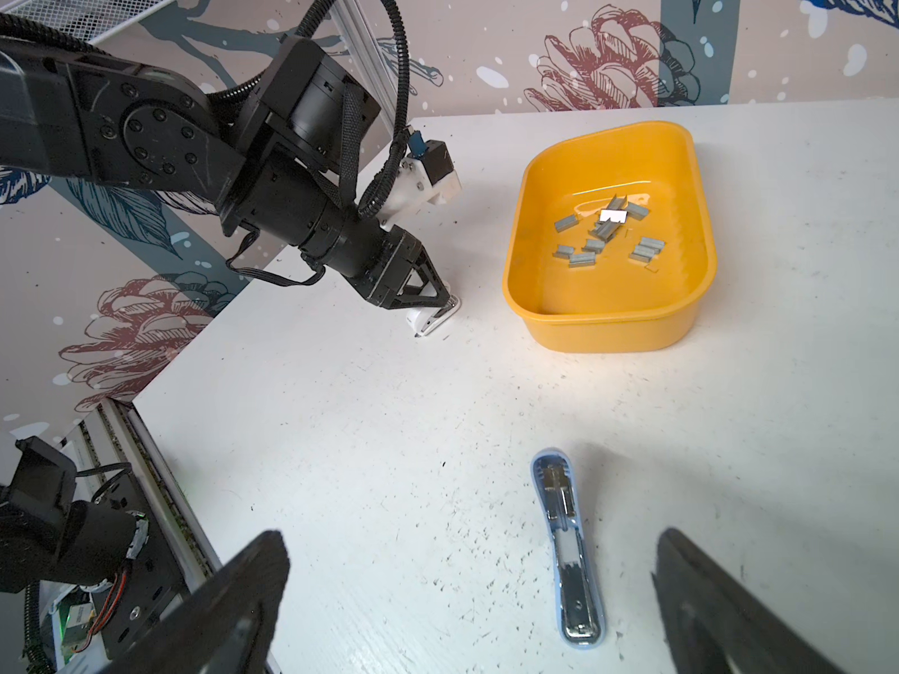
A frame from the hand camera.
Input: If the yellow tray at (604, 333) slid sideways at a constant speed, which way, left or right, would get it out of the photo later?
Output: Left
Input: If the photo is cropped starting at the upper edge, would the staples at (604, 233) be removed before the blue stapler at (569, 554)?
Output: Yes
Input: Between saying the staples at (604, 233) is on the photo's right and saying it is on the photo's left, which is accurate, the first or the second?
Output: The first
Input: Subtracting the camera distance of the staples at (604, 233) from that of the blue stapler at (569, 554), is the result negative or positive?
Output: Negative
